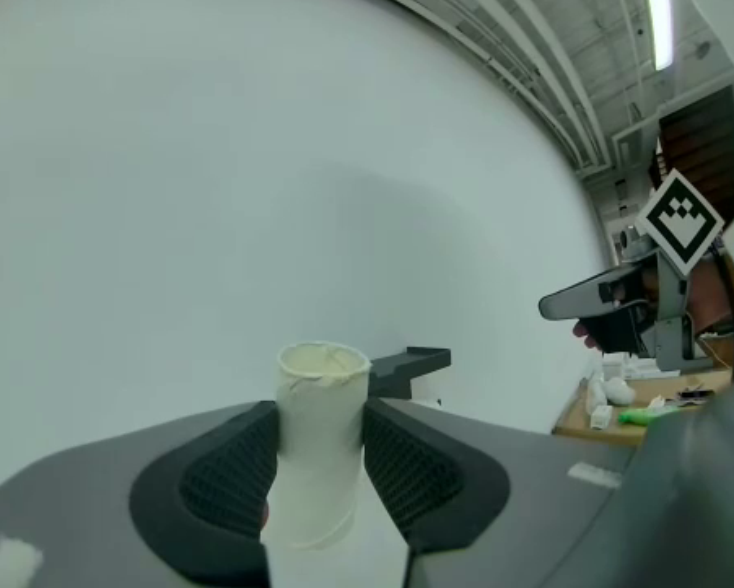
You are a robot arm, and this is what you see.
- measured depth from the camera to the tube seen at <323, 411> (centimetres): 8.4
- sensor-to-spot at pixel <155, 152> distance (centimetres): 21.4
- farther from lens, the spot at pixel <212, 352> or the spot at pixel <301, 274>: spot at pixel <301, 274>
